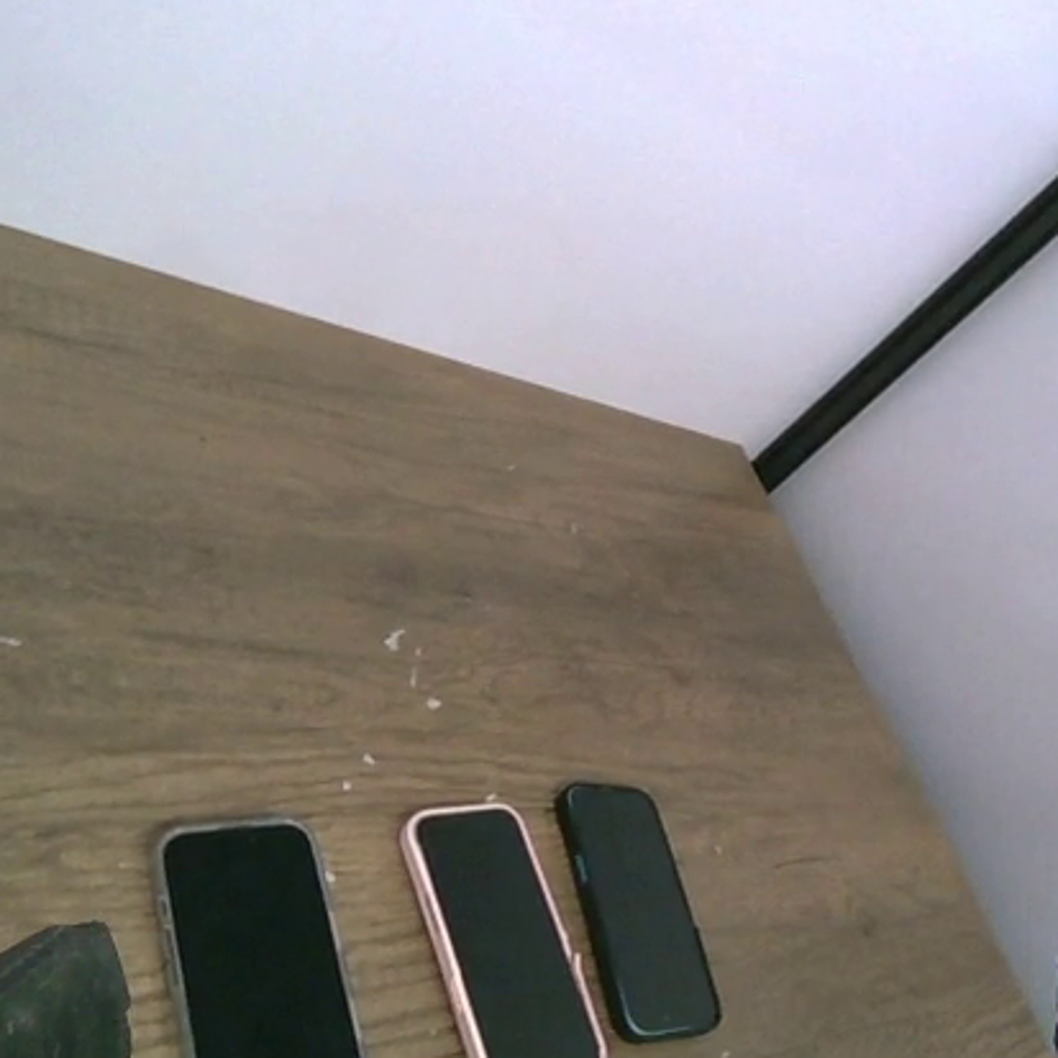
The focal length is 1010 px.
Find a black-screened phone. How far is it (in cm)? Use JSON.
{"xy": [644, 936], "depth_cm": 57.1}
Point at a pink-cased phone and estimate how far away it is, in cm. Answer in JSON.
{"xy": [475, 1041], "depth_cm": 47.1}
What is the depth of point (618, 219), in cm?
76.0
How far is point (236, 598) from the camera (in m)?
0.552
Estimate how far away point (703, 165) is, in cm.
74.0
